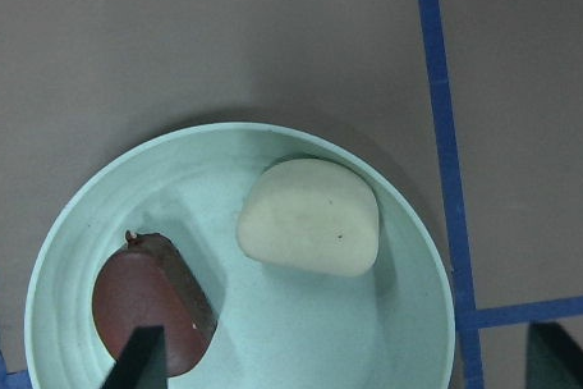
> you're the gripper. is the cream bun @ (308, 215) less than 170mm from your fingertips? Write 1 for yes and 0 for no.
1
